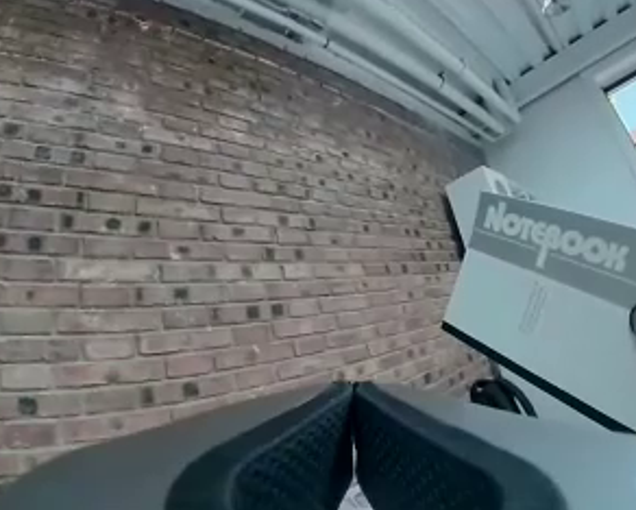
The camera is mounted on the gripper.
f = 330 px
> How far away does pixel (312, 356) sit from the point where this was shot? In millimetres, please. Just the number.
1001
> How far does pixel (336, 454) lie from the point of view of this shot? In millimetres, please. Just the number.
101
> Of pixel (292, 201) and pixel (423, 16), which lies nearer to the camera?
pixel (292, 201)
> What's the z-distance of pixel (297, 208) from the camera? In millimetres, please. Just the number.
1152
> Figure out whether pixel (438, 482) or pixel (576, 293) is nearer the camera.
pixel (438, 482)
> Say how far pixel (312, 356) is from pixel (336, 454). In millimetres, please. Just the number.
934
> Pixel (576, 293) and pixel (438, 482): distance? In millimetres, please. Just the number.
209
